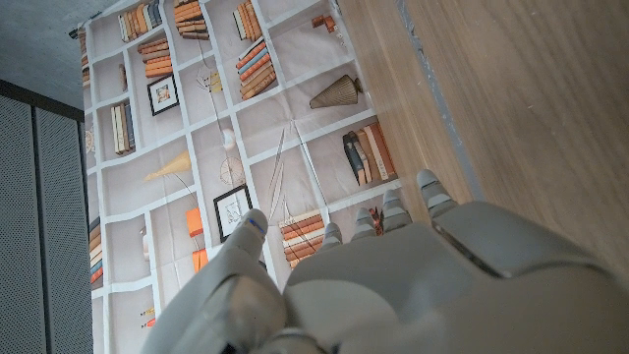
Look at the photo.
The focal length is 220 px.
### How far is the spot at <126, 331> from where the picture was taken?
54.1cm

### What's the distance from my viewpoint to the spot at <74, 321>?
103.0cm

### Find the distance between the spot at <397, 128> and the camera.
41.9cm

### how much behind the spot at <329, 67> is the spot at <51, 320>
39.6cm

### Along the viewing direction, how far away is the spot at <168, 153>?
61.7cm

